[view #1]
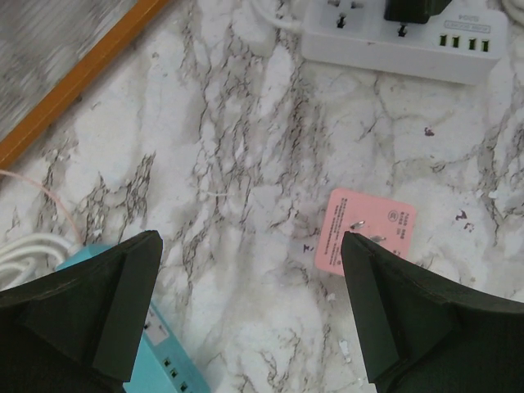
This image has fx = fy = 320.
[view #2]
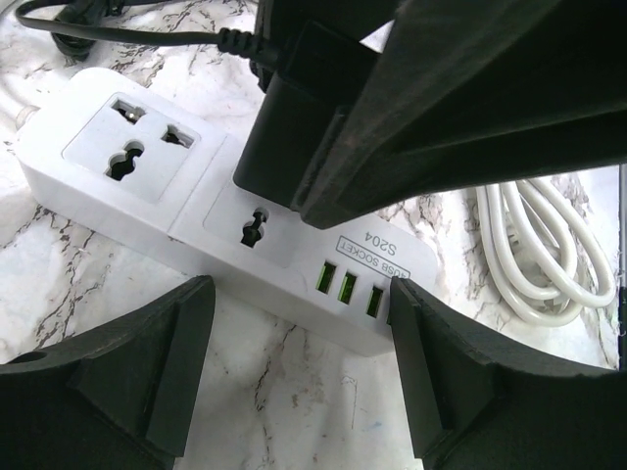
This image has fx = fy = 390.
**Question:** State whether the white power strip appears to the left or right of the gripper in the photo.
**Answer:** Left.

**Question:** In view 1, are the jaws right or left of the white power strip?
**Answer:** Left.

